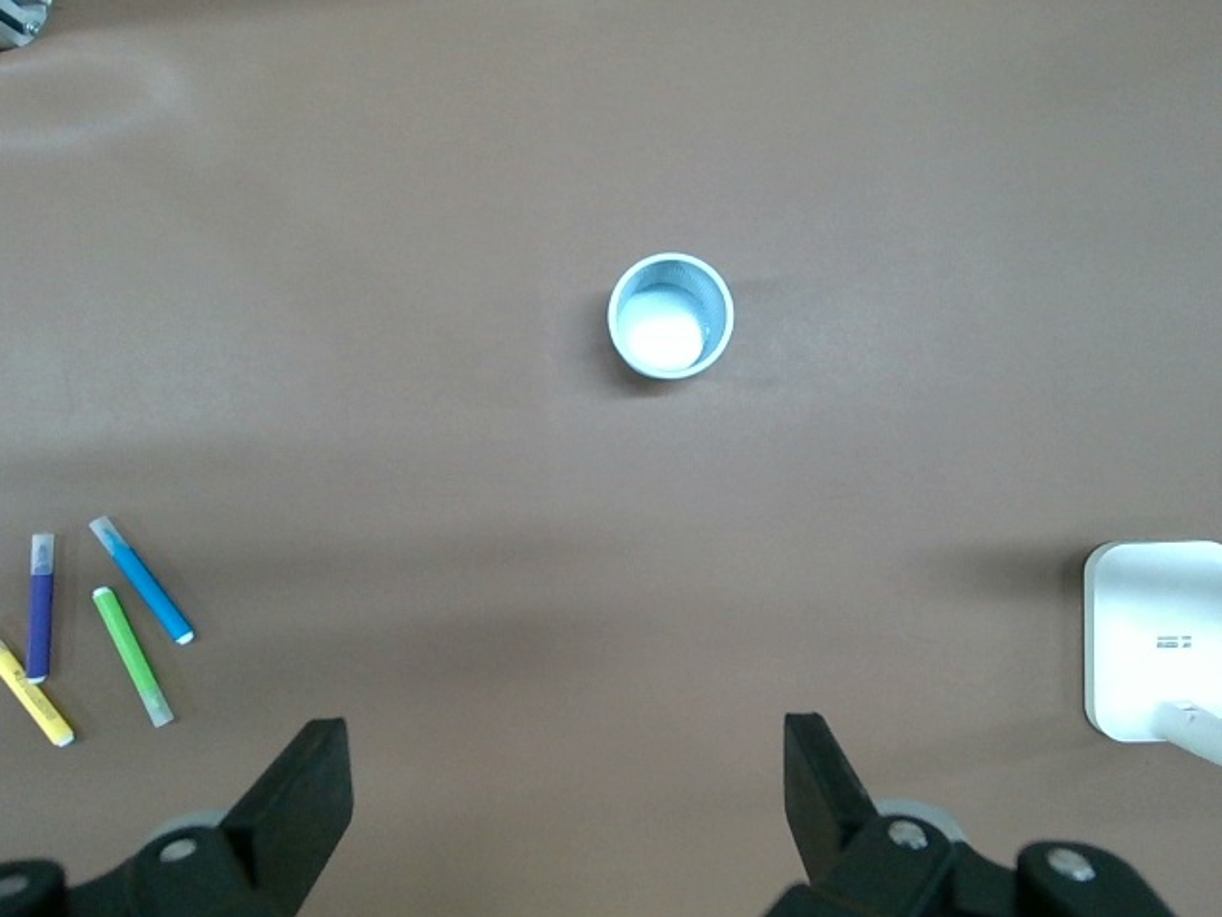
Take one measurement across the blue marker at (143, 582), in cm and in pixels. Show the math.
Physical size ≈ 13.3 cm
Edges: (97, 520), (188, 641)
Apparent size = √((188 − 97)² + (641 − 520)²) = 151 px
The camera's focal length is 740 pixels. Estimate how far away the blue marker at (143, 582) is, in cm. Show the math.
Depth = focal length × physical size / apparent size = 740 × 13.3 / 151 = 65.2 cm
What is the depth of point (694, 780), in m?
0.644
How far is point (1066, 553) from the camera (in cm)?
62.5
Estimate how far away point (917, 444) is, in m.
0.625
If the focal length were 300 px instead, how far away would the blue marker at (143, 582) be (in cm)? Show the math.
Depth = focal length × physical size / apparent size = 300 × 13.3 / 151 = 26.4 cm
